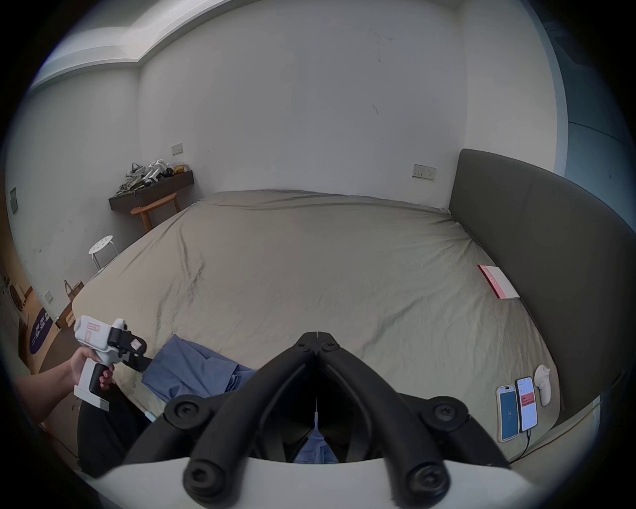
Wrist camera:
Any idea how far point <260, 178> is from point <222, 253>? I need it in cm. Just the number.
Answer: 93.1
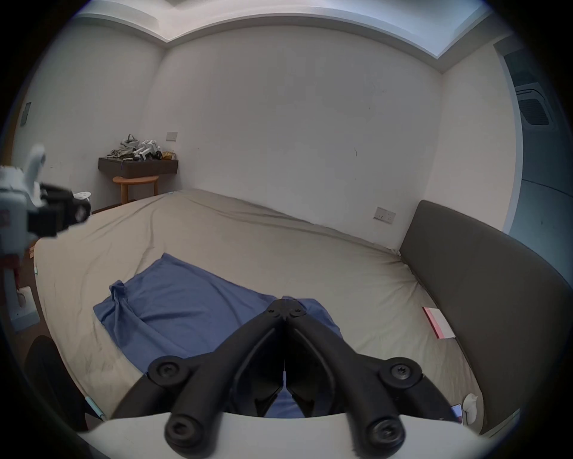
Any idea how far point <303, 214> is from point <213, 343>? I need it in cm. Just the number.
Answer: 115.9
